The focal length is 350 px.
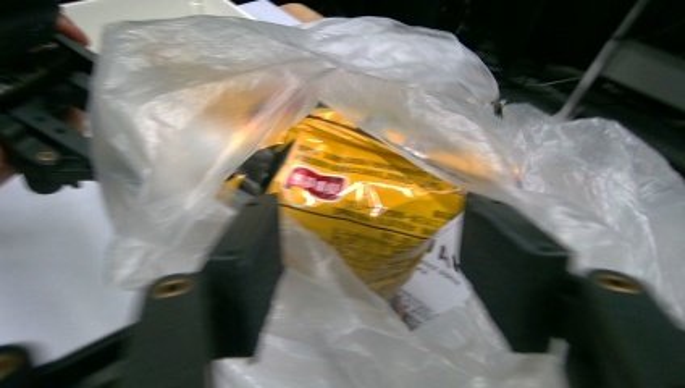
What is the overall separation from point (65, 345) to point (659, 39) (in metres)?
2.014

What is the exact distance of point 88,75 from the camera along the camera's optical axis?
0.628ft

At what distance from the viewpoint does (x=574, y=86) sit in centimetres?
174.0

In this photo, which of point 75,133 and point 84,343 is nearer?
point 75,133

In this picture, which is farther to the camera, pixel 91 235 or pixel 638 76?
pixel 638 76

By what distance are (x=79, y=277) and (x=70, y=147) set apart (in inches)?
7.13

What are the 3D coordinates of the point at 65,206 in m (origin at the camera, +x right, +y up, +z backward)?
(-0.261, -0.012, -0.329)

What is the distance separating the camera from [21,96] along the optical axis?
0.168 metres

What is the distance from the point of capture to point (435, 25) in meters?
1.637

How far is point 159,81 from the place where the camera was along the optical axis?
5.13 inches

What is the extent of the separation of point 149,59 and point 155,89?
0.053 feet

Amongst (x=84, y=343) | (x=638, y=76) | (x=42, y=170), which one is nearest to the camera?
(x=42, y=170)

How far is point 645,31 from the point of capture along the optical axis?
4.558 ft

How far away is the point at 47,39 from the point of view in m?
0.181

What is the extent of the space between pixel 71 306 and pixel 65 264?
0.042m

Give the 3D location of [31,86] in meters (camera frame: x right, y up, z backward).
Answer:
(-0.152, 0.052, -0.171)

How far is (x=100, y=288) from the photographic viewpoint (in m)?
0.283

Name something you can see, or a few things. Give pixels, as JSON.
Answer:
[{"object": "yellow snack packet", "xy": [364, 201]}]
